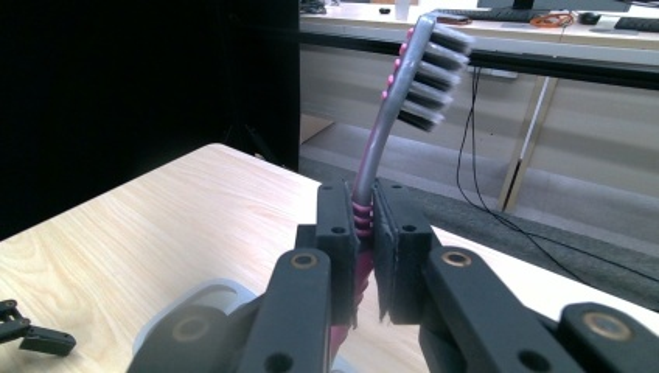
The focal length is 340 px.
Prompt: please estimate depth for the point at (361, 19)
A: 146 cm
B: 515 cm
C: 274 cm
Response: A

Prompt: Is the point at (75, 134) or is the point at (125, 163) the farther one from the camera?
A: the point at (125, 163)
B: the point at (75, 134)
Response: A

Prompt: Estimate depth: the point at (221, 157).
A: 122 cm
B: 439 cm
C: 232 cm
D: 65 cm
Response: D

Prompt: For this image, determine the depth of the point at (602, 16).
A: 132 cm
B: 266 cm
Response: A

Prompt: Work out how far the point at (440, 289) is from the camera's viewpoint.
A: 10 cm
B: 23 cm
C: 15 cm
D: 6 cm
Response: D

